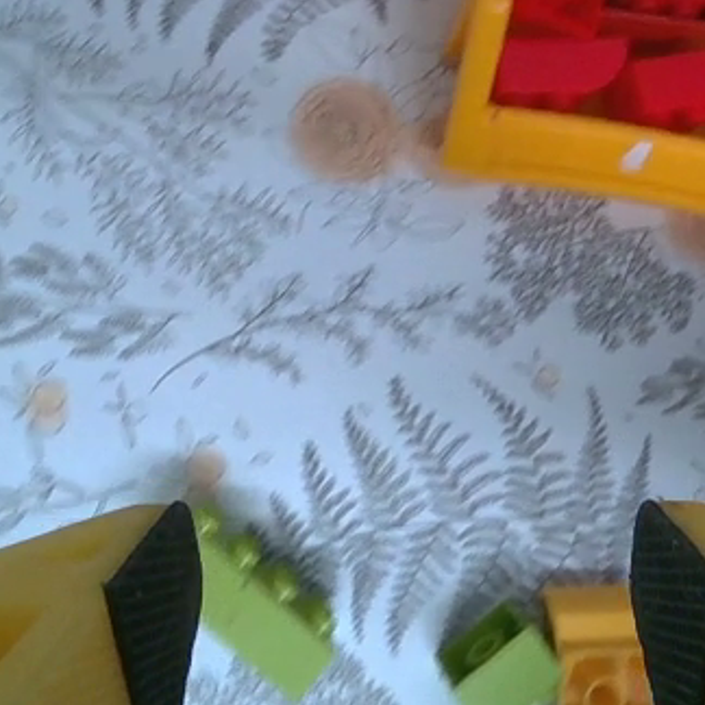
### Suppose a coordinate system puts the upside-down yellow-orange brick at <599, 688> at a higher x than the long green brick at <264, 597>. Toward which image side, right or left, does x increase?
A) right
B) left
A)

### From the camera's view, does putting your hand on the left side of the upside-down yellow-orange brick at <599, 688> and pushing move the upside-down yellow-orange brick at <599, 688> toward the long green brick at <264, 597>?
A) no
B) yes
A)

